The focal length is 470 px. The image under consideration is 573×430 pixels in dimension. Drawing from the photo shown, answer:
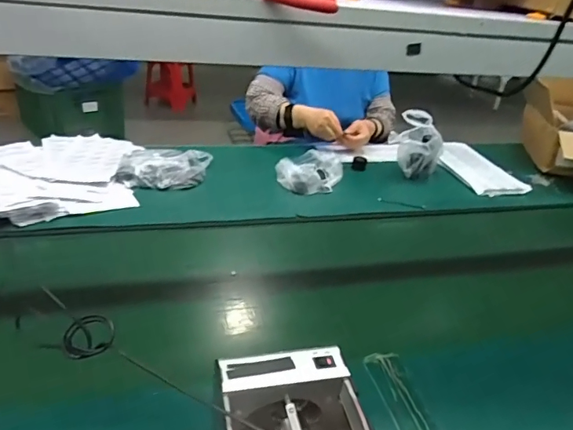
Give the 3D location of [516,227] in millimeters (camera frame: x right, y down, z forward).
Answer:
(740, 42, 1513)

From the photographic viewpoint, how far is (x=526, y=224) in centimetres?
148.6

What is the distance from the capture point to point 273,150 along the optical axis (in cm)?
125.0

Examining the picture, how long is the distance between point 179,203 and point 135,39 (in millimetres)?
602

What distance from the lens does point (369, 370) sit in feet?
2.116

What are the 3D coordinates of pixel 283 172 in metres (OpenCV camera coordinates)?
(-0.007, -0.101, 1.113)

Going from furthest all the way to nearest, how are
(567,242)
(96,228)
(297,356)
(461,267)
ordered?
(567,242), (461,267), (96,228), (297,356)

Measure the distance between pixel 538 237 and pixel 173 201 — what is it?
1.152 m

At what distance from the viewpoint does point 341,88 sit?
1.462 meters

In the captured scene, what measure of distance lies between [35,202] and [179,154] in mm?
327

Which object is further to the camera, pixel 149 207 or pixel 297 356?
pixel 149 207

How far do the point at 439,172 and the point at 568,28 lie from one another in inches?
28.79

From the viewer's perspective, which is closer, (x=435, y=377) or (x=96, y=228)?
(x=96, y=228)

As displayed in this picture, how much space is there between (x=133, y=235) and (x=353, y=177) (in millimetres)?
565

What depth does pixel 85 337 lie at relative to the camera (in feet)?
1.509

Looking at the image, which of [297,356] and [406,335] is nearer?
[297,356]

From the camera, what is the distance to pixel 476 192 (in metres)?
1.188

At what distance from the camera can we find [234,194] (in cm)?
106.9

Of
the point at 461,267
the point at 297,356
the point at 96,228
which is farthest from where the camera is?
the point at 461,267

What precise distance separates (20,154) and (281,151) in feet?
2.053

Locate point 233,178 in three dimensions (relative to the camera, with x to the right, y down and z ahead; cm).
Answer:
(-12.7, -8.7, 112.5)

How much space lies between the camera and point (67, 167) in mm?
1051

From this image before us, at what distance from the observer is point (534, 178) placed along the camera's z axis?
132.7cm
